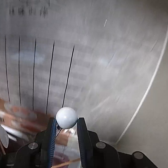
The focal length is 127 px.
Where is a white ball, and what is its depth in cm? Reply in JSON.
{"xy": [66, 117], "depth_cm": 11.6}
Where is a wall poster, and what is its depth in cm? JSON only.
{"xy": [26, 31], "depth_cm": 24.2}
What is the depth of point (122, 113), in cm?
29.3
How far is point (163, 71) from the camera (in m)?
0.193
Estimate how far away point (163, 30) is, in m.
0.177
